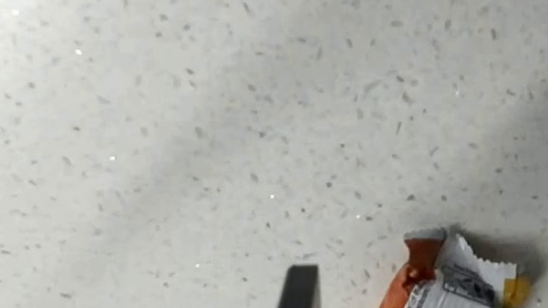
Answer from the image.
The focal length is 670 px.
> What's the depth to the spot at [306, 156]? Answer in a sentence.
I'd say 23.3 centimetres.
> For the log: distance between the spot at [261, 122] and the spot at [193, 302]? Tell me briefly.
Roughly 8.3 centimetres in a straight line.
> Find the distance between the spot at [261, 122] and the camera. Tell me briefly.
Close to 23.2 centimetres.
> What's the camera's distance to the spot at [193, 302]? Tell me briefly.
26.9 centimetres.
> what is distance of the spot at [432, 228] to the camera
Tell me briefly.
Depth: 23.2 centimetres.
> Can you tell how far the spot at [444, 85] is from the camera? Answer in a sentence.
It's 21.2 centimetres away.
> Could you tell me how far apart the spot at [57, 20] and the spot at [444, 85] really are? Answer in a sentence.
I get 12.8 centimetres.
